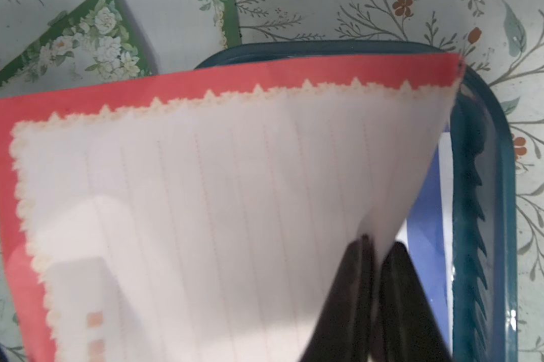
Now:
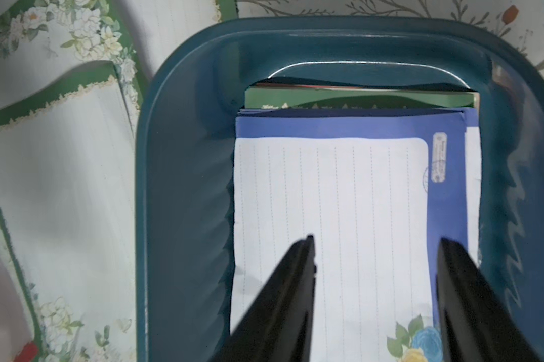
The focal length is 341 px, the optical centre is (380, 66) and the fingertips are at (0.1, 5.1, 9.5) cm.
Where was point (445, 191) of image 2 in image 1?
[423, 190]
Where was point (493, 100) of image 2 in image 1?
[460, 110]
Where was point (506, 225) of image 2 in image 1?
[475, 219]
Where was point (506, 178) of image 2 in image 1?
[474, 177]
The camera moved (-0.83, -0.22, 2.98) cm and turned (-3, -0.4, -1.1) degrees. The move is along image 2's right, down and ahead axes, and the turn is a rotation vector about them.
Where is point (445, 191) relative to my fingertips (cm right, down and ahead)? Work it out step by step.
In image 1: (423, 190)
Lens distortion: small
Without the rotation = (423, 190) rotated by (3, 0.4, 1.1) degrees = (422, 171)
Parallax in x = 422 - 445 = -23 px
Pixels from centre = 422 - 380 = 42 px
Depth = (focal length · move right - pixels from centre · move ahead) / parallax = (341 · (-0.83) - 42 · 2.98) / (-23) = (-283.03 - 125.16) / (-23) = -408.19 / (-23) = 17.7 cm
Right of the camera ≈ 3.4 cm
Down from the camera ≈ 6.1 cm
From the fingertips = (right, down, depth) - fingertips = (3.4, 6.1, 17.7) - (0.1, 5.1, 9.5) = (3.3, 1.0, 8.2) cm
Would the fingertips close on that exact spot? no
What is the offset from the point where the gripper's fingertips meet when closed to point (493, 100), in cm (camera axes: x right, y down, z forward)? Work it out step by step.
In image 1: (460, 110)
Lens distortion: small
Without the rotation = (460, 110) rotated by (3, 0.4, 1.1) degrees = (461, 94)
Parallax in x = 461 - 493 = -32 px
Pixels from centre = 461 - 380 = 81 px
Depth = (focal length · move right - pixels from centre · move ahead) / parallax = (341 · (-0.83) - 81 · 2.98) / (-32) = (-283.03 - 241.38) / (-32) = -524.41 / (-32) = 16.4 cm
Right of the camera = (x - centre x) · depth / focal length = (493 - 380) · 16.4 / 341 = 5.4 cm
Down from the camera = (y - centre y) · depth / focal length = (100 - 66) · 16.4 / 341 = 1.6 cm
From the fingertips = (right, down, depth) - fingertips = (5.4, 1.6, 16.4) - (0.1, 5.1, 9.5) = (5.3, -3.5, 6.9) cm
Would the fingertips close on that exact spot? no
